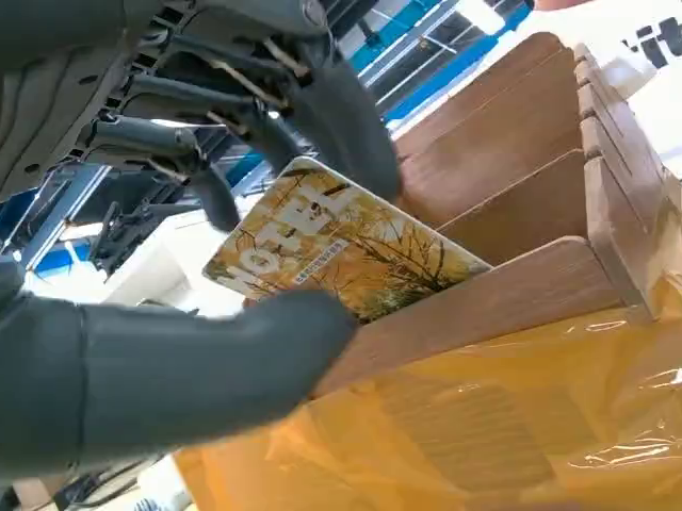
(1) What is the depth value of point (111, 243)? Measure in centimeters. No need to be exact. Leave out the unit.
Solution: 64
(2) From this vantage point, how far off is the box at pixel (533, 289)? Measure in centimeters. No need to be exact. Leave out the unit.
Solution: 10
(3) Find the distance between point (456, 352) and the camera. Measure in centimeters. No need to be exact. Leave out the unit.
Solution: 12
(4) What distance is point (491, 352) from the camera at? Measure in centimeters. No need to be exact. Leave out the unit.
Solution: 11
